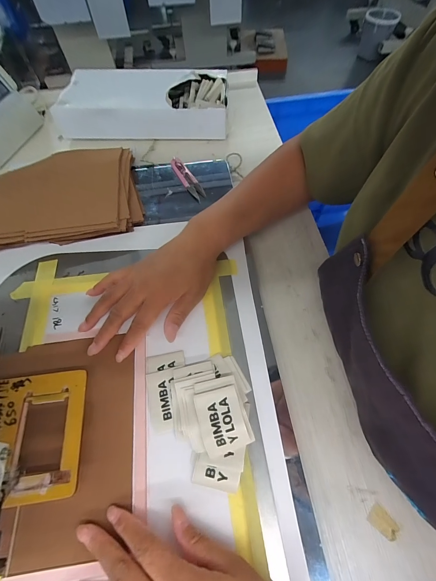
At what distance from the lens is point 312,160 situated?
0.347 metres

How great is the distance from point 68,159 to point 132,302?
329mm

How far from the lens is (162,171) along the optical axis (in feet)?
1.460

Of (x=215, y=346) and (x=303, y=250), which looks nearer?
(x=215, y=346)

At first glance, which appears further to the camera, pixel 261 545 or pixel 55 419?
pixel 55 419

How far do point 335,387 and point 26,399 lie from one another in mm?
317

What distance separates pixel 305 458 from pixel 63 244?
392 mm

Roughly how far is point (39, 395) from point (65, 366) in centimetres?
3.8

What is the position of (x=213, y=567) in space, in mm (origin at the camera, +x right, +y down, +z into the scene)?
(-3, 205, 200)

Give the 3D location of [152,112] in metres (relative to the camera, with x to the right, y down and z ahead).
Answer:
(-0.109, -0.295, 0.449)

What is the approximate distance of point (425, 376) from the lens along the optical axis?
7.55 inches

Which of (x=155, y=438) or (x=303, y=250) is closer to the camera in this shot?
(x=155, y=438)

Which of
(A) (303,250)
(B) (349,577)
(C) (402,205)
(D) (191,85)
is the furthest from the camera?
(D) (191,85)

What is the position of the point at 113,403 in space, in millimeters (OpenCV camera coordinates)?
(-108, 116, 280)

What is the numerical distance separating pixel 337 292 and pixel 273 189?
6.68 inches

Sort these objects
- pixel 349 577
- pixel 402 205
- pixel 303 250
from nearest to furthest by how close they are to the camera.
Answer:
pixel 402 205 < pixel 349 577 < pixel 303 250

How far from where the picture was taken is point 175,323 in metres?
0.288

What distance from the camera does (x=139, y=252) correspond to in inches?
14.52

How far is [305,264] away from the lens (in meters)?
0.378

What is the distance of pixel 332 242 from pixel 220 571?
567mm

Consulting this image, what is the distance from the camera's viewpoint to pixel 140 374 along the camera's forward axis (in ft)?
0.947

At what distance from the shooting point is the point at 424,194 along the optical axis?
0.194m

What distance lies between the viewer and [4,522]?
0.228 metres
